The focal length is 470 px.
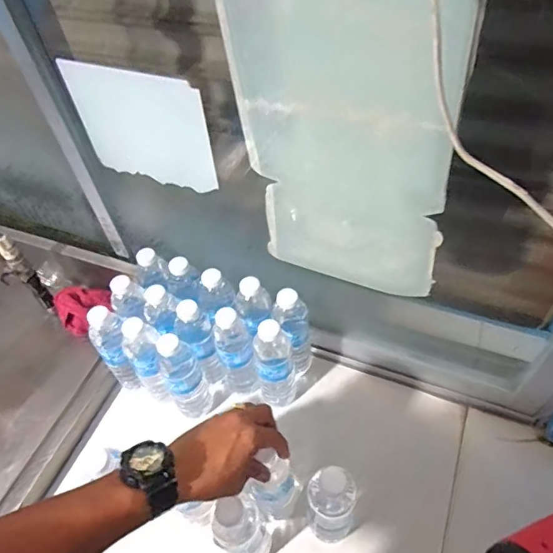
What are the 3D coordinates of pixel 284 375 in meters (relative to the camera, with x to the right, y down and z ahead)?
(0.013, 0.150, 0.710)

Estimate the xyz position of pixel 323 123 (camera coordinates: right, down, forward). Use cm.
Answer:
(5.0, -16.3, 49.7)

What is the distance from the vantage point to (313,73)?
464 millimetres

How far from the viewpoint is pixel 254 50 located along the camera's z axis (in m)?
0.464

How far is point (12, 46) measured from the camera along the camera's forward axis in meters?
0.577

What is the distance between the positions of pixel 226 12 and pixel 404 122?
199mm

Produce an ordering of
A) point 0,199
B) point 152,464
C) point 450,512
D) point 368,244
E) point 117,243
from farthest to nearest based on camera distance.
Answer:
1. point 0,199
2. point 117,243
3. point 450,512
4. point 368,244
5. point 152,464

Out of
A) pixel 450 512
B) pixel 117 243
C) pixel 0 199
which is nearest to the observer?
pixel 450 512

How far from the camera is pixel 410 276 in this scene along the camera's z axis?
2.018 ft

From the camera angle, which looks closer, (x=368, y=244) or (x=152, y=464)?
(x=152, y=464)

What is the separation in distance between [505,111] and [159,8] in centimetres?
56.5

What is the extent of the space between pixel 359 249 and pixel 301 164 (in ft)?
0.460

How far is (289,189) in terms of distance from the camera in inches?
23.08

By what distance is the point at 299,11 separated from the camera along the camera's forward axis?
16.95 inches

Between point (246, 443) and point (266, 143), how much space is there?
336 millimetres

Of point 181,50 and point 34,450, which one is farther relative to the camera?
point 181,50

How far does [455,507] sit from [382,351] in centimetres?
25.5

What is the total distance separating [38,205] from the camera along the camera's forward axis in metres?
0.939

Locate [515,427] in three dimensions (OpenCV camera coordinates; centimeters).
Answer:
(37.7, 23.8, 73.8)

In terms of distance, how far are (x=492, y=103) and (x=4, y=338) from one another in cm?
92.3

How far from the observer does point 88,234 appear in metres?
0.967

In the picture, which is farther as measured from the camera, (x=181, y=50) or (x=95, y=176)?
(x=181, y=50)

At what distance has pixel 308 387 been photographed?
805 millimetres
